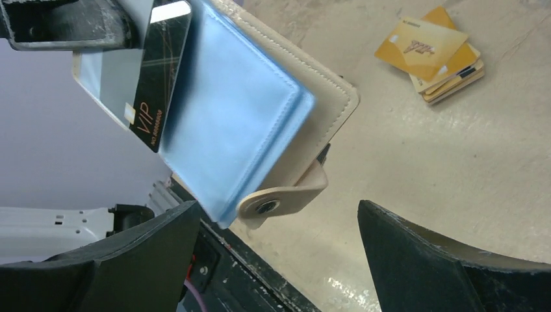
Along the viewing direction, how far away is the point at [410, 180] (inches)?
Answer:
11.1 inches
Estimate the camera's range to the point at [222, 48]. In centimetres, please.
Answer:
11.3 centimetres
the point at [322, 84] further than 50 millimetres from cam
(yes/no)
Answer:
Yes
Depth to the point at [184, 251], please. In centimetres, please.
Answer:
12.5 centimetres
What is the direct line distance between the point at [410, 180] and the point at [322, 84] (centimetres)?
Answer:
21.9 centimetres
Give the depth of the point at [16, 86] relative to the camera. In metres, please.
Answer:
0.543 metres
